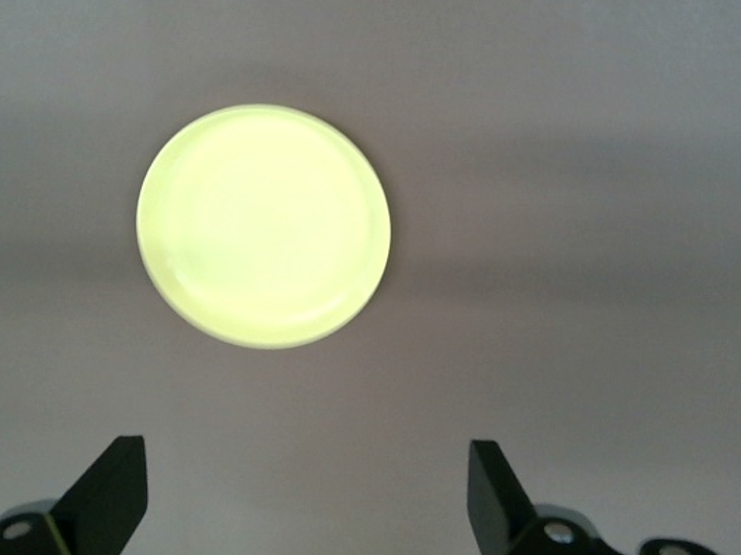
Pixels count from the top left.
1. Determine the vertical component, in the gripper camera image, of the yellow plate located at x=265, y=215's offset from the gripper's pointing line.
I'd say 5.9 centimetres up.
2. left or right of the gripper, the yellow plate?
Hmm, left.
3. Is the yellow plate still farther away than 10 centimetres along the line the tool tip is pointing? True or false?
True.
